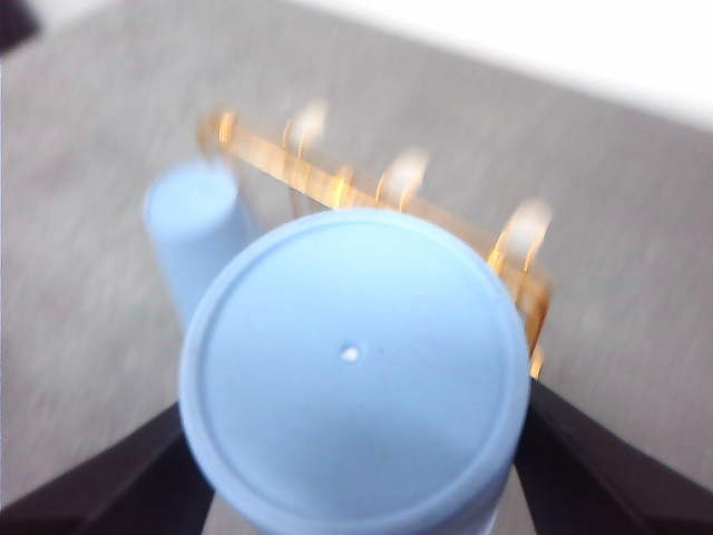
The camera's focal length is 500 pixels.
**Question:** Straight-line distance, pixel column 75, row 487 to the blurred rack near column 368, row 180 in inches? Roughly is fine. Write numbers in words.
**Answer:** Eighteen inches

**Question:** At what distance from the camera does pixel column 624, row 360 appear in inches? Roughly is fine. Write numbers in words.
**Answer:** Fifteen inches

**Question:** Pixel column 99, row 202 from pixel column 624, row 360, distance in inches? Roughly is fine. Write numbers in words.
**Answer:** Twenty inches

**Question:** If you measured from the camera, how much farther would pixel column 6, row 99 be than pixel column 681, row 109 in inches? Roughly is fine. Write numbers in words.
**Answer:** Five inches

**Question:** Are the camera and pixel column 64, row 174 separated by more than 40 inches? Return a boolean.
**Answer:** False

